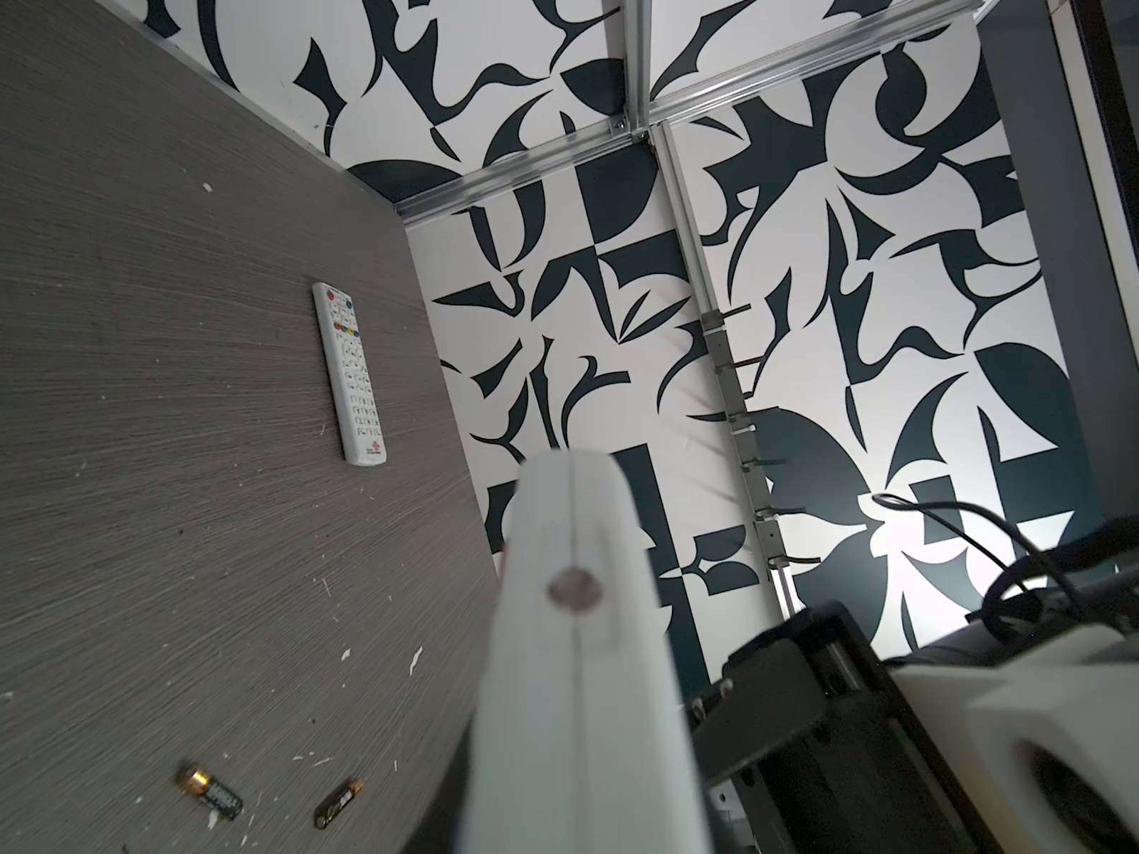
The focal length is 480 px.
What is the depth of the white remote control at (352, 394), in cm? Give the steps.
Actual size: about 18.4 cm
Edges: (327, 285), (368, 465)
Size in pixels = sqrt((368 - 327)^2 + (465 - 285)^2) = 185 px
Depth = focal length * actual size / size in pixels = 480 * 18.4 / 185 = 47.7 cm
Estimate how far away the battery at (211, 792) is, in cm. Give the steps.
Actual size: about 4.5 cm
Edges: (180, 769), (239, 813)
Size in pixels = sqrt((239 - 180)^2 + (813 - 769)^2) = 74 px
Depth = focal length * actual size / size in pixels = 480 * 4.5 / 74 = 29.2 cm
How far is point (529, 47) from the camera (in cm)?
58.2
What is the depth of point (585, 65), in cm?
63.9
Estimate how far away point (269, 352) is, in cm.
42.0
